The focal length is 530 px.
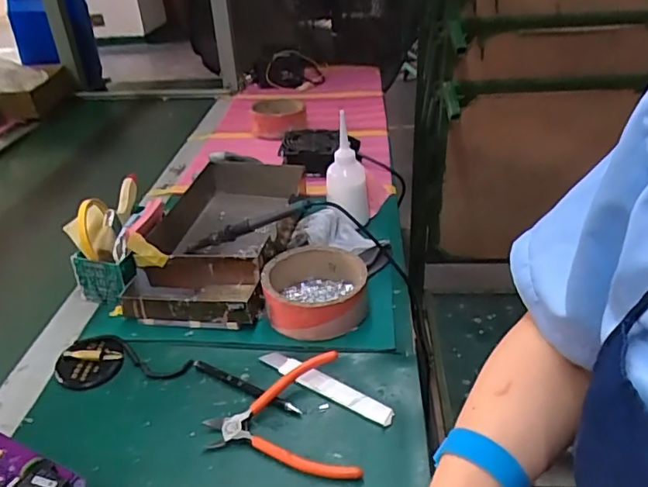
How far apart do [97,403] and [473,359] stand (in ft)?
3.307

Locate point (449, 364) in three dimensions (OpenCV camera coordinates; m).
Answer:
(0.312, 0.301, 1.319)

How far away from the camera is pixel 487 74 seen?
3.736 ft

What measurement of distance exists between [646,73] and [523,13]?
30.5cm

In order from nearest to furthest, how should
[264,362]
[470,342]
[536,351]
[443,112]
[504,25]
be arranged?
[536,351], [264,362], [504,25], [443,112], [470,342]

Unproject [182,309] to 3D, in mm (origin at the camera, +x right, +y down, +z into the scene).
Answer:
(-164, 76, 614)

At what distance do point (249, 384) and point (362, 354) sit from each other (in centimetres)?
12.5

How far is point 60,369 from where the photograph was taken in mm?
565

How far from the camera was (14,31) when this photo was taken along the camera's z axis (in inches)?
54.55

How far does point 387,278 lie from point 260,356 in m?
0.201

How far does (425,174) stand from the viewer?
1.278 meters

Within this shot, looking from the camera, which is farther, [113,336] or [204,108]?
[204,108]

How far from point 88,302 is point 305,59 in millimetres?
1262

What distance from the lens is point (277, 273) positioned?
25.89 inches

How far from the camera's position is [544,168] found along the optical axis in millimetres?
1189

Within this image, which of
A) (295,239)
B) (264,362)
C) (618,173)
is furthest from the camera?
(295,239)

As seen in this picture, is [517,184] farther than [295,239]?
Yes

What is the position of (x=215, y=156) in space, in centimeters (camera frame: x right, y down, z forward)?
(-17.8, -14.2, 86.2)

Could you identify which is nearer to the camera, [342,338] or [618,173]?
[618,173]

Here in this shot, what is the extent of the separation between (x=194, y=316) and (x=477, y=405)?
366mm

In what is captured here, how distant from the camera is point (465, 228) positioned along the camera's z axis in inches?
53.22

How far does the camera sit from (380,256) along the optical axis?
71.3 centimetres

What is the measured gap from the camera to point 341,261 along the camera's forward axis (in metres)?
0.675
